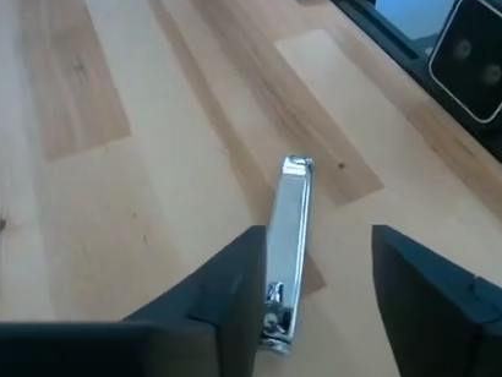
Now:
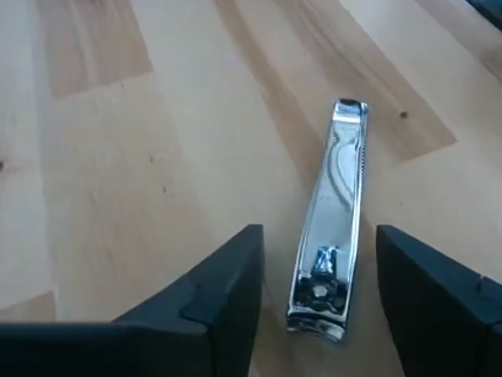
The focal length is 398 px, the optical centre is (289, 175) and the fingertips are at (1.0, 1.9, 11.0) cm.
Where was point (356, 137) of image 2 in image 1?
[302, 188]
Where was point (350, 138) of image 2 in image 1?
[297, 189]
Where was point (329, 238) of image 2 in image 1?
[279, 273]
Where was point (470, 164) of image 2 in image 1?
[395, 205]
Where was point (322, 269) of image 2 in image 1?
[272, 300]
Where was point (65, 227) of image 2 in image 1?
[63, 277]
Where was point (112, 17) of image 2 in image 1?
[94, 85]
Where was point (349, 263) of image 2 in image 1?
[293, 293]
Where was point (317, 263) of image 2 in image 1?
[268, 294]
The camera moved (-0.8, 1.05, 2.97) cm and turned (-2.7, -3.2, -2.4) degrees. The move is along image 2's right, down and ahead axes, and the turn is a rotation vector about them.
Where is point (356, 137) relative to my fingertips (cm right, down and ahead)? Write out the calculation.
In image 1: (302, 188)
Lens distortion: small
With the camera's turn undone = (302, 188) rotated by (2.7, 3.2, 2.4) degrees = (324, 170)
Shift in y = 170 - 137 = 33 px
Pixels from centre = 170 - 175 = -5 px
Depth = (focal length × move down - pixels from centre × move ahead) / shift = (398 × 1.05 - (-5) × 2.97) / 33 = (417.9 - (-14.85)) / 33 = 432.75 / 33 = 13.1 cm
Right of the camera = (x - centre x) × depth / focal length = (356 - 289) × 13.1 / 398 = 2.2 cm
Down from the camera = (y - centre y) × depth / focal length = (137 - 175) × 13.1 / 398 = -1.3 cm
Offset = (right, down, depth) - fingertips = (2.2, -1.3, 13.1) - (1.0, 1.9, 11.0) = (1.2, -3.2, 2.1) cm
Between the fingers? no
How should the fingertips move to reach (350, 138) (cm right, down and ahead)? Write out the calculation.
In image 1: (297, 189)
Lens distortion: small
With the camera's turn undone = (297, 189) rotated by (2.7, 3.2, 2.4) degrees = (319, 171)
Shift in y = 171 - 138 = 33 px
Pixels from centre = 171 - 175 = -4 px
Depth = (focal length × move down - pixels from centre × move ahead) / shift = (398 × 1.05 - (-4) × 2.97) / 33 = (417.9 - (-11.88)) / 33 = 429.78 / 33 = 13.0 cm
Right of the camera = (x - centre x) × depth / focal length = (350 - 289) × 13.0 / 398 = 2.0 cm
Down from the camera = (y - centre y) × depth / focal length = (138 - 175) × 13.0 / 398 = -1.2 cm
Offset = (right, down, depth) - fingertips = (2.0, -1.2, 13.0) - (1.0, 1.9, 11.0) = (1.0, -3.1, 2.0) cm
Between the fingers? no
